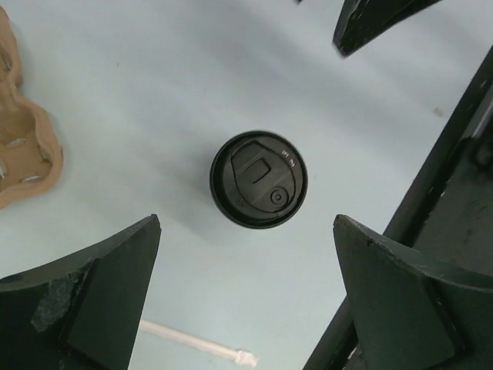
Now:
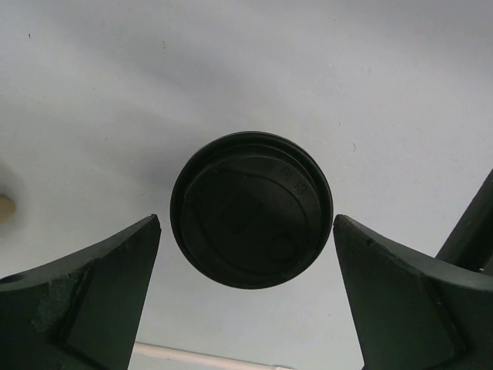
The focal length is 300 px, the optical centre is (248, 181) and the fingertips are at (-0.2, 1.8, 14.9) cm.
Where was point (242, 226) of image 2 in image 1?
[257, 178]
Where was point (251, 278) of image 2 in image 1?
[257, 215]
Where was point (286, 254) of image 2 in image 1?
[281, 201]
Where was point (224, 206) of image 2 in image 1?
[249, 164]
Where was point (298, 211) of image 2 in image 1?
[290, 176]
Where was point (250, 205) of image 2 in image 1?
[264, 166]
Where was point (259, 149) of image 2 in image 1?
[273, 137]
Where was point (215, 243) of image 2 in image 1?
[240, 186]
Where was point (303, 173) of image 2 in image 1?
[295, 155]
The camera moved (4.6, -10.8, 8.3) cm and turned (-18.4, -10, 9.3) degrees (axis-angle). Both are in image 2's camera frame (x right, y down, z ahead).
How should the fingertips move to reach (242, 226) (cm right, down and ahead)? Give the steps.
Match in image 1: (257, 178)
Lens distortion: small
Corrected for the turn = (257, 178) rotated by (18.4, 10, -9.3) degrees = (304, 71)
Shift in y = 71 − 226 = -155 px
Pixels from centre = 71 − 181 = -110 px
Depth = (focal length × move down − pixels from centre × move ahead) / shift = (300 × (-10.8) − (-110) × 8.3) / (-155) = (-3240 − (-913)) / (-155) = -2327 / (-155) = 15.0 cm
Right of the camera = (x − centre x) × depth / focal length = (242 − 248) × 15.0 / 300 = -0.3 cm
Down from the camera = (y − centre y) × depth / focal length = (226 − 181) × 15.0 / 300 = 2.2 cm
Offset = (right, down, depth) − fingertips = (-0.3, 2.2, 15.0) − (-0.2, 1.8, 14.9) = (-0.1, 0.4, 0.1) cm
Would closing now pinch that exact spot? yes
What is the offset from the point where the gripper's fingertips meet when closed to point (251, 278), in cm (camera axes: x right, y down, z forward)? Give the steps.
Match in image 1: (257, 215)
Lens distortion: small
Corrected for the turn = (257, 215) rotated by (18.4, 10, -9.3) degrees = (309, 111)
Shift in y = 111 − 278 = -167 px
Pixels from centre = 111 − 181 = -70 px
Depth = (focal length × move down − pixels from centre × move ahead) / shift = (300 × (-10.8) − (-70) × 8.3) / (-167) = (-3240 − (-581)) / (-167) = -2659 / (-167) = 15.9 cm
Right of the camera = (x − centre x) × depth / focal length = (251 − 248) × 15.9 / 300 = 0.2 cm
Down from the camera = (y − centre y) × depth / focal length = (278 − 181) × 15.9 / 300 = 5.1 cm
Offset = (right, down, depth) − fingertips = (0.2, 5.1, 15.9) − (-0.2, 1.8, 14.9) = (0.4, 3.3, 1.0) cm
Would closing now pinch that exact spot? no
